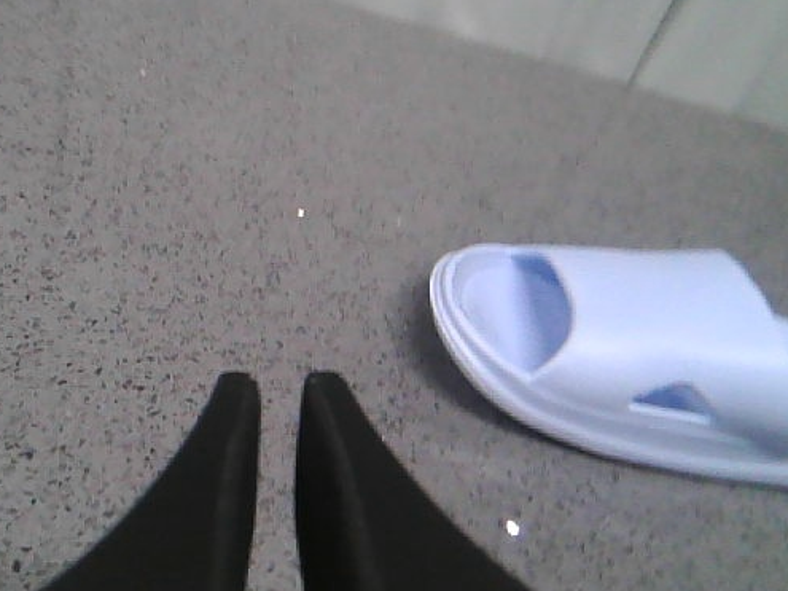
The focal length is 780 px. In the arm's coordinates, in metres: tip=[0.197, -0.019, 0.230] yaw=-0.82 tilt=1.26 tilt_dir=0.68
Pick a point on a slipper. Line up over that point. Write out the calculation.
Slipper: pixel (650, 357)
Going straight down, the gripper lands: below the picture
Error right in the picture ≈ 0.160 m
Error up in the picture ≈ 0.119 m
Picture right, in the arm's axes = (cos(yaw), sin(yaw)) = (cos(-0.82), sin(-0.82)) = (0.682, -0.731)
Picture up, in the arm's axes = (-sin(yaw), cos(yaw)) = (0.731, 0.682)
Move = error right · picture right + error up · picture up = 0.160 · (0.682, -0.731) + 0.119 · (0.731, 0.682) = (0.196, -0.036) m
Goal = tip + move = (0.197, -0.019) + (0.196, -0.036) = (0.393, -0.055) m
Length of the move = √(0.196² + (-0.036)²) = 0.199 m
Lined up before the move (within 0.02 m)? 0.199 ≥ 0.02, so no
